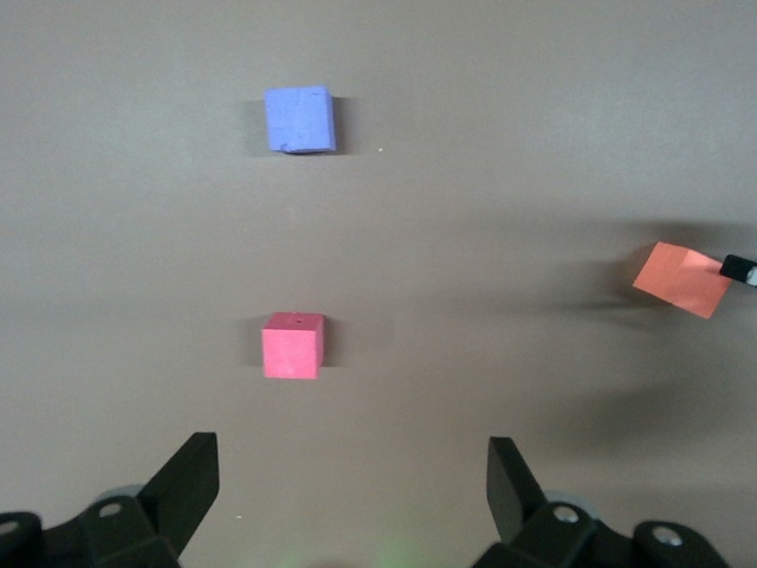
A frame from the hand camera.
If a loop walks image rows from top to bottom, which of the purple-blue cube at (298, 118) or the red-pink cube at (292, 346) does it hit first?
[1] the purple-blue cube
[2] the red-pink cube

[1] the purple-blue cube

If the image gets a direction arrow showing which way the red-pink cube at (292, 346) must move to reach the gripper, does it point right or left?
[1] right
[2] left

[1] right

